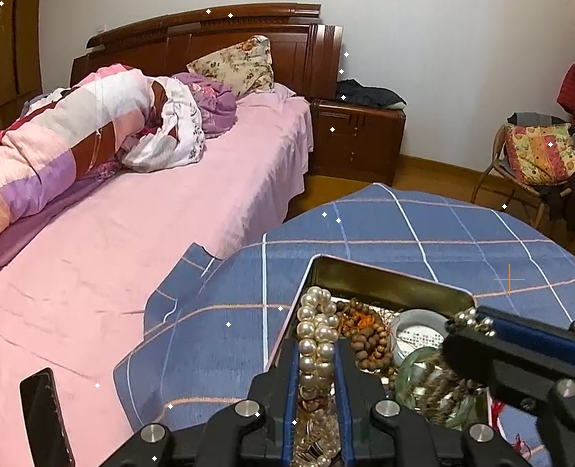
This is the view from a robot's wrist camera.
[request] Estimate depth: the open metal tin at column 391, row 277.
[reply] ~0.253m.
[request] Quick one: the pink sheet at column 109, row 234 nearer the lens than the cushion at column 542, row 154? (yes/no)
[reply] Yes.
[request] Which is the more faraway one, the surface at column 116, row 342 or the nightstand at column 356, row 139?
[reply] The nightstand at column 356, row 139.
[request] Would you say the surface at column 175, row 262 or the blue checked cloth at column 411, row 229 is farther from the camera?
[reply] The surface at column 175, row 262.
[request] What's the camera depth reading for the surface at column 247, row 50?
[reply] ~1.530m.
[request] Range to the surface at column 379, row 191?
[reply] ~0.447m.
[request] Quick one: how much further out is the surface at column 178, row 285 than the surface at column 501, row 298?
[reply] ~0.191m.
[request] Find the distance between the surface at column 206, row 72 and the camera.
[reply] ~1.546m.
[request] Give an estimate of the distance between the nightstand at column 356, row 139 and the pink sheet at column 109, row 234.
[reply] ~1.438m.
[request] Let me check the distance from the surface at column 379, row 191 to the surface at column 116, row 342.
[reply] ~0.453m.
